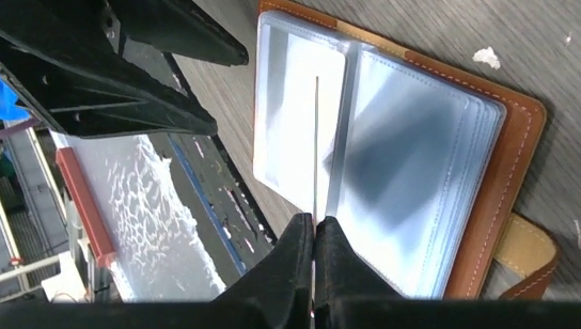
Prompt: Depth reading at the point at (468, 143), in cm? Roughly is fine.
Response: About 15cm

Prompt: Looking at this photo, what's the depth of the point at (464, 278), in cm? Roughly is fine.
Response: About 17cm

Prompt: In this picture, how far from the camera is the point at (403, 122), in cm? Roughly is fine.
Response: About 17cm

Prompt: Is the separation between the point at (548, 218) and the camera under 6.8cm? Write 1 for yes and 0 for no.
Response: 0

Prompt: Need depth of the point at (56, 198) from the camera. Give it in cm. Roughly is fine.
Response: About 391cm

